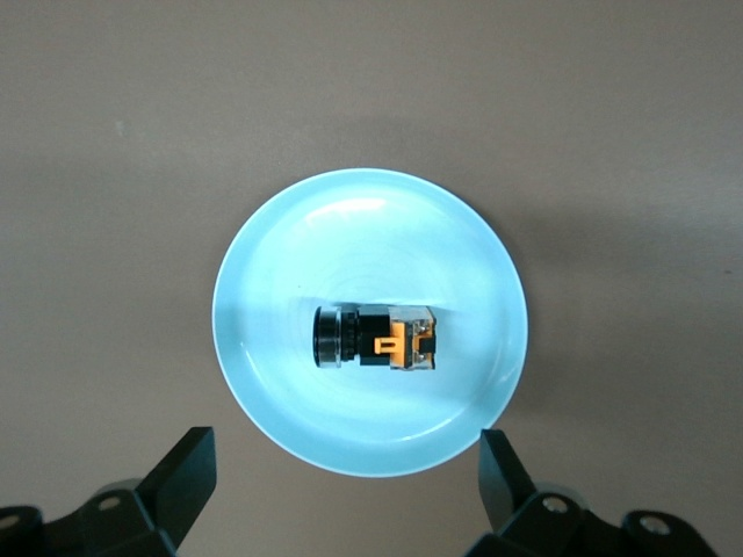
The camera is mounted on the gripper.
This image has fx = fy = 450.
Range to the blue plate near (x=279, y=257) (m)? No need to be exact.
approx. 0.27 metres

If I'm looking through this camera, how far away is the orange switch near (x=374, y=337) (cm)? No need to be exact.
approx. 24 centimetres

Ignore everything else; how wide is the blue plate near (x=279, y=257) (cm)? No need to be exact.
approx. 19 centimetres

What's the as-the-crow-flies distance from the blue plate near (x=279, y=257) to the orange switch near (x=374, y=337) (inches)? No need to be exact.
approx. 3 inches

